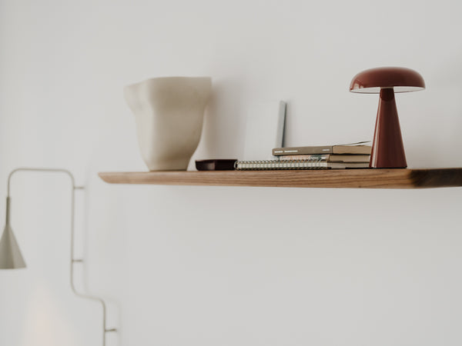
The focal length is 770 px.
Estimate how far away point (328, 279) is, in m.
1.93
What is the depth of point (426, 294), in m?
1.75
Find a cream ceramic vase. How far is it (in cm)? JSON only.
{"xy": [169, 118], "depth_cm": 215.3}
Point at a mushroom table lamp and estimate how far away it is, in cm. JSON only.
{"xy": [387, 111], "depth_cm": 166.8}
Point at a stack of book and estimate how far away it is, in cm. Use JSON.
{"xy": [314, 158], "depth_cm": 171.5}
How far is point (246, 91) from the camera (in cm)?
214.0
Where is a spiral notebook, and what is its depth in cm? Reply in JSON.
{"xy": [297, 164], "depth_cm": 173.8}
